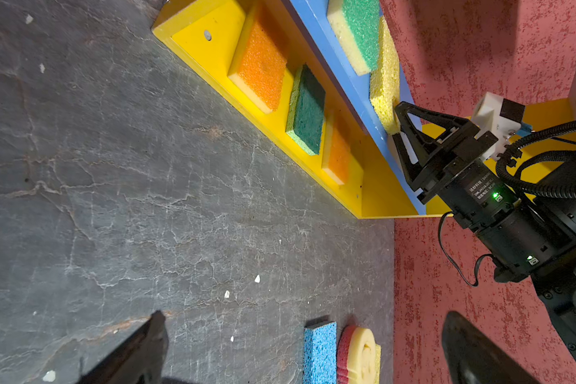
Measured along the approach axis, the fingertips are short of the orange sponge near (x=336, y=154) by 392 millimetres.
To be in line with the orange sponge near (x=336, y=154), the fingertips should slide 62 millimetres right.
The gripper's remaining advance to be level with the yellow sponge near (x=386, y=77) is 272 millimetres.
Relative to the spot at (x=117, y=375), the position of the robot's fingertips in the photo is higher.
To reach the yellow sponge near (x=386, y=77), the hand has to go right.
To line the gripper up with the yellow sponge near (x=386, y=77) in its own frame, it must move 34 millimetres up.
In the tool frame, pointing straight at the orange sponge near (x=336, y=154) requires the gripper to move down.
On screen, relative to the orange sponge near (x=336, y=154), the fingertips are lower.
